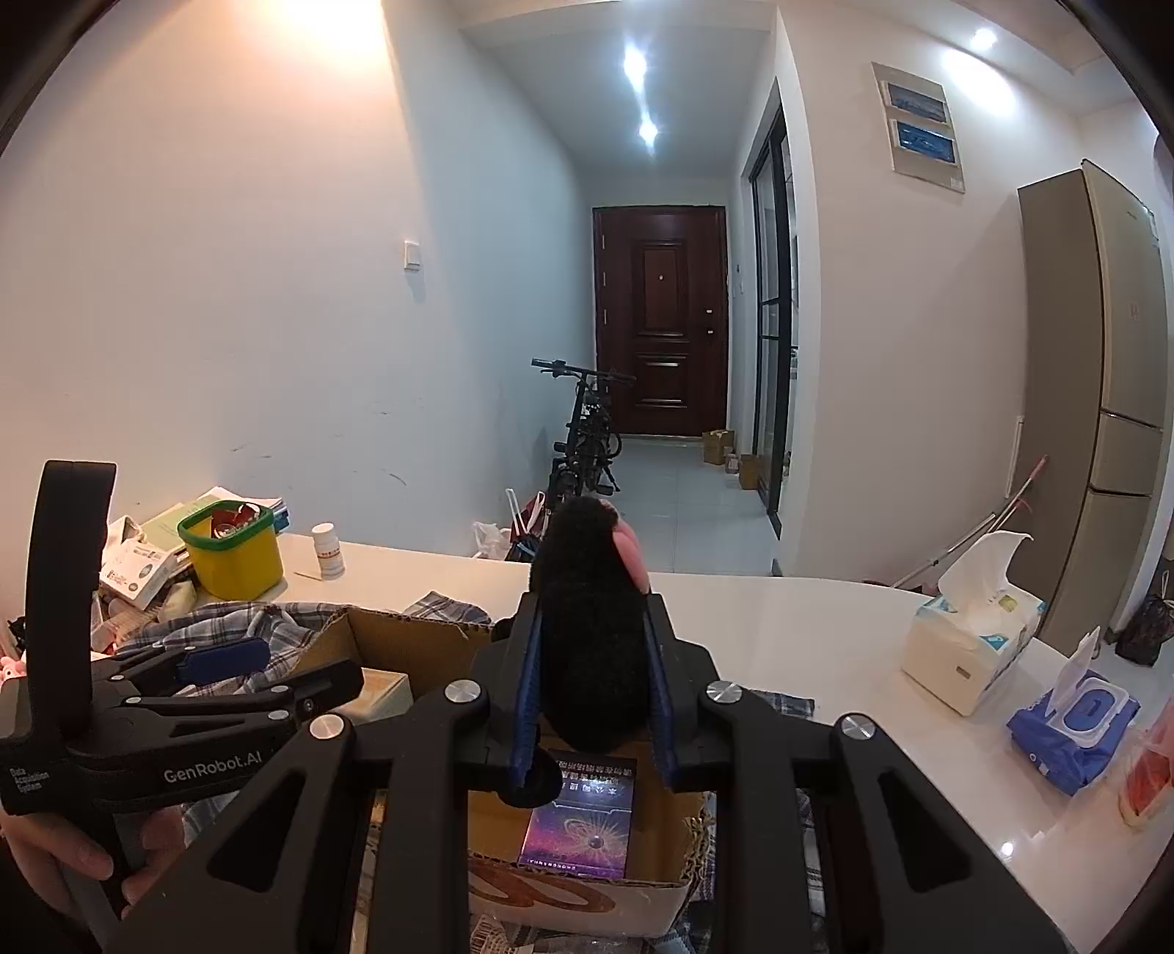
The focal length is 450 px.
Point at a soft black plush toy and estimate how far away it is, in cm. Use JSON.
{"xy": [588, 577], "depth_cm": 10.8}
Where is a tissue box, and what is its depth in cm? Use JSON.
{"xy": [943, 654], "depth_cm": 25.3}
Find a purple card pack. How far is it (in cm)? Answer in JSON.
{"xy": [577, 833], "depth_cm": 17.2}
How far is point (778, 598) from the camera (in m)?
0.426
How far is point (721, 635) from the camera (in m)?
0.378
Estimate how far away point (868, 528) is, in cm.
139.8
